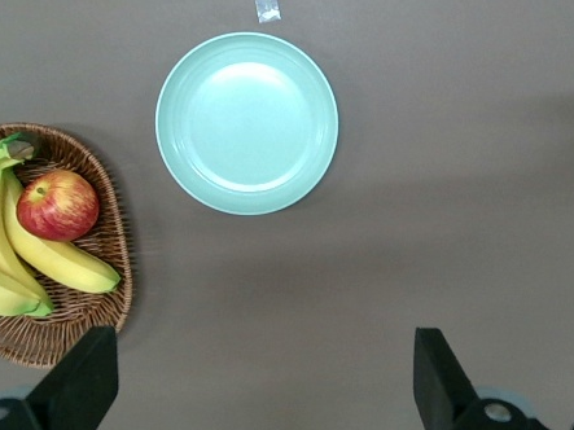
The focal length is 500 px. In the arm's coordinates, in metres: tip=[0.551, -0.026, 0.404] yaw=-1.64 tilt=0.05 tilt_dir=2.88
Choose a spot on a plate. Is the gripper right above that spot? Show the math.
Plate: at (248, 113)
Where the gripper would land: (294, 154)
Gap right in the image ≈ -0.050 m
Gap up in the image ≈ 0.046 m
Image right, in the arm's axes = (cos(yaw), sin(yaw)) = (cos(-1.64), sin(-1.64)) = (-0.069, -0.998)
Image up, in the arm's axes = (-sin(yaw), cos(yaw)) = (0.998, -0.069)
Move = gap right * image right + gap up * image up = -0.050 * (-0.069, -0.998) + 0.046 * (0.998, -0.069) = (0.049, 0.047) m
Goal = tip + move = (0.551, -0.026) + (0.049, 0.047) = (0.600, 0.021) m
Length of the move = sqrt(0.049^2 + 0.047^2) = 0.068 m
Lined up (within 0.02 m)? 0.068 >= 0.02, so no
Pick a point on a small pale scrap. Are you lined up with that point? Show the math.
Small pale scrap: at (267, 9)
Where the gripper would land: (294, 154)
Gap right in the image ≈ -0.027 m
Gap up in the image ≈ 0.159 m
Image right, in the arm's axes = (cos(yaw), sin(yaw)) = (cos(-1.64), sin(-1.64)) = (-0.069, -0.998)
Image up, in the arm's axes = (-sin(yaw), cos(yaw)) = (0.998, -0.069)
Move = gap right * image right + gap up * image up = -0.027 * (-0.069, -0.998) + 0.159 * (0.998, -0.069) = (0.161, 0.016) m
Goal = tip + move = (0.551, -0.026) + (0.161, 0.016) = (0.712, -0.010) m
Length of the move = sqrt(0.161^2 + 0.016^2) = 0.162 m
Lined up (within 0.02 m)? 0.162 >= 0.02, so no
